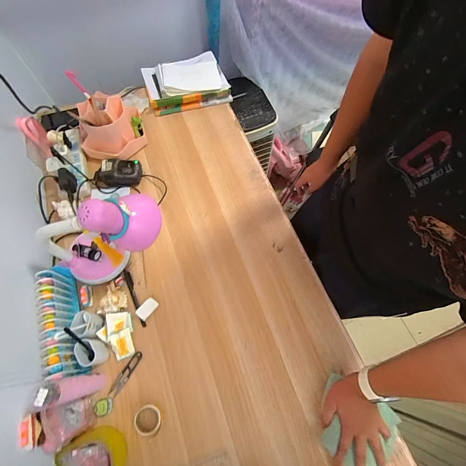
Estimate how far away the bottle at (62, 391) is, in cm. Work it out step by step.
Endpoints: (28, 406), (106, 382)
Physical size ≈ 14.1 cm
Size in pixels = √((106 - 28)² + (406 - 382)²) = 82 px
Focal length ≈ 260 px
Distance = focal length × physical size / size in pixels = 260 × 14.1 / 82 = 44.7 cm
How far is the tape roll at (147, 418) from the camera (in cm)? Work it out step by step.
Endpoints: (148, 404), (148, 436)
Physical size ≈ 6.3 cm
Size in pixels = 436 - 404 = 32 px
Distance = focal length × physical size / size in pixels = 260 × 6.3 / 32 = 51.2 cm
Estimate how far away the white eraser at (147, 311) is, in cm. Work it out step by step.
Endpoints: (155, 299), (139, 318)
Physical size ≈ 5.5 cm
Size in pixels = √((155 - 139)² + (318 - 299)²) = 25 px
Distance = focal length × physical size / size in pixels = 260 × 5.5 / 25 = 57.2 cm
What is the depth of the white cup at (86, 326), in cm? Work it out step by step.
Endpoints: (74, 316), (101, 328)
Physical size ≈ 6.3 cm
Size in pixels = √((101 - 74)² + (328 - 316)²) = 30 px
Distance = focal length × physical size / size in pixels = 260 × 6.3 / 30 = 54.6 cm
